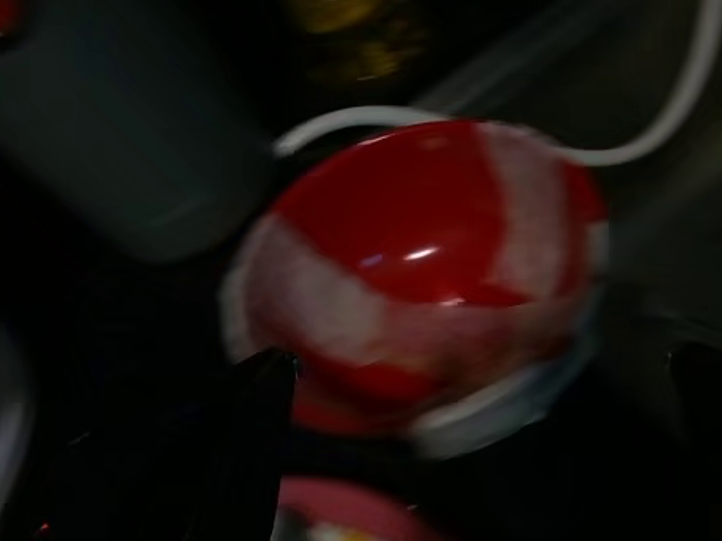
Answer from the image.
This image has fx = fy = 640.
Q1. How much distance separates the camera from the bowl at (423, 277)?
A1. About 26.7 cm

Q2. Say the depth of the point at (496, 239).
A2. About 25.5 cm

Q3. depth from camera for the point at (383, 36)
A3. About 38.8 cm

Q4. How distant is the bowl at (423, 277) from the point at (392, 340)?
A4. About 3.0 cm

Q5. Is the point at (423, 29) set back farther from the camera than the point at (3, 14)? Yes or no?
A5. Yes

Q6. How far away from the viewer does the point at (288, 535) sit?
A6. About 21.4 cm

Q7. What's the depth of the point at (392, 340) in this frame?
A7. About 25.7 cm

